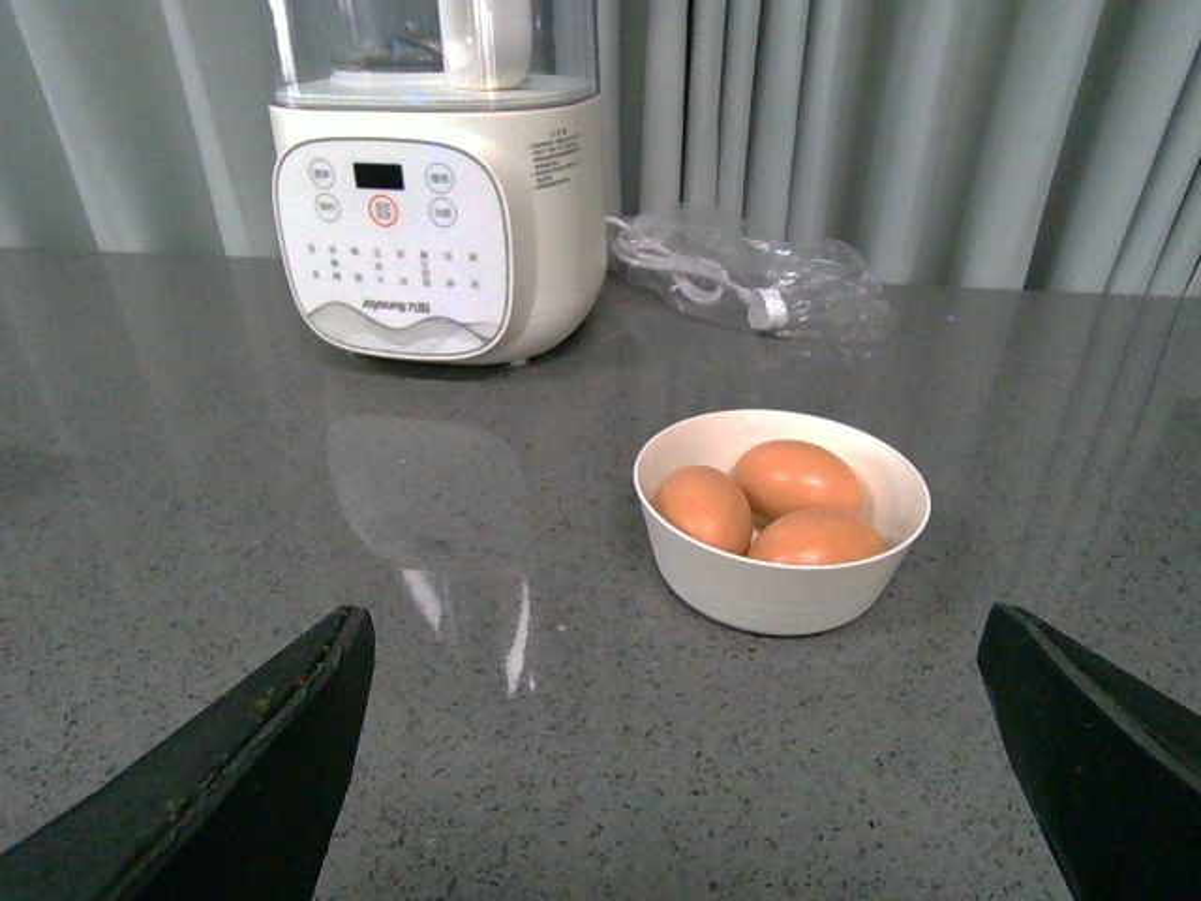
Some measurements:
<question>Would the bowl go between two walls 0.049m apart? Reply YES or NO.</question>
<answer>NO.</answer>
